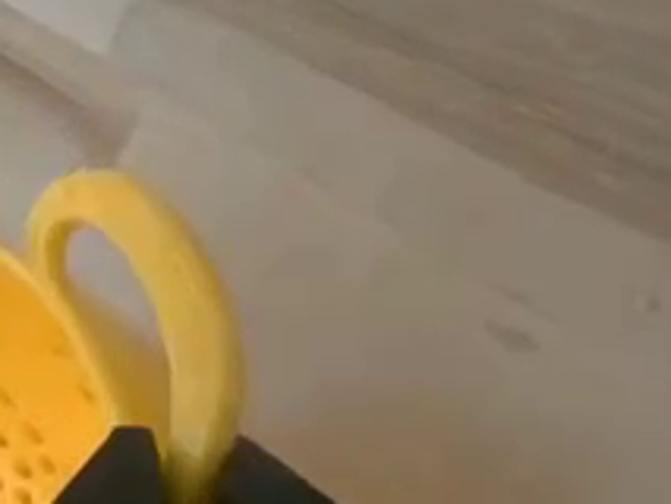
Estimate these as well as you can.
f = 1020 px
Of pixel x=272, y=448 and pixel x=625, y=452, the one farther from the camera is pixel x=272, y=448.
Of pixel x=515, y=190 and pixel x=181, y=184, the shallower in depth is pixel x=515, y=190.
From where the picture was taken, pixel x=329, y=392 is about 19.7 centimetres away.
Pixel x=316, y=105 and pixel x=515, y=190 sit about 5.2 centimetres from each other.
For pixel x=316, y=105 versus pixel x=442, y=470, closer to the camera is pixel x=442, y=470.
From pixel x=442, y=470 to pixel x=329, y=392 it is 2.8 centimetres.
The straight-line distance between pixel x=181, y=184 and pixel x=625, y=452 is 11.7 centimetres.
